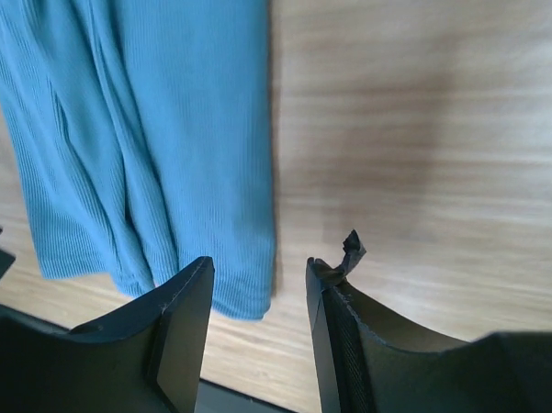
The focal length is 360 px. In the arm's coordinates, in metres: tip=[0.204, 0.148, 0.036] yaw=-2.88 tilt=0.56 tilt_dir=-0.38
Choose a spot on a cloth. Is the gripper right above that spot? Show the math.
Cloth: pixel (133, 101)
Going straight down, the gripper lands at: (284, 231)
Offset right in the image ~ -0.075 m
Offset up in the image ~ 0.053 m
Image right, in the arm's axes = (cos(yaw), sin(yaw)) = (cos(-2.88), sin(-2.88)) = (-0.966, -0.259)
Image up, in the arm's axes = (-sin(yaw), cos(yaw)) = (0.259, -0.966)
Move = offset right * image right + offset up * image up = -0.075 * (-0.966, -0.259) + 0.053 * (0.259, -0.966) = (0.086, -0.032) m
New position = tip + move = (0.204, 0.148) + (0.086, -0.032) = (0.290, 0.116) m
Length of the move = sqrt(0.086**2 + (-0.032)**2) = 0.092 m
Lined up (within 0.02 m)? 0.092 >= 0.02, so no
